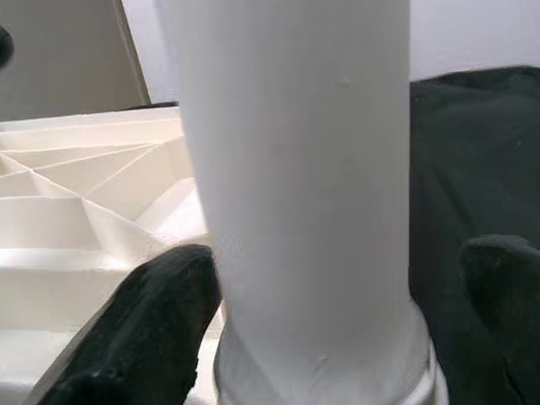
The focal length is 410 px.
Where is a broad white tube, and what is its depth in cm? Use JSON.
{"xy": [293, 64], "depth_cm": 5.6}
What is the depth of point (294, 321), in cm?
7.2
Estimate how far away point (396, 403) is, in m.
0.076
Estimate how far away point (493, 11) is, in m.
0.502
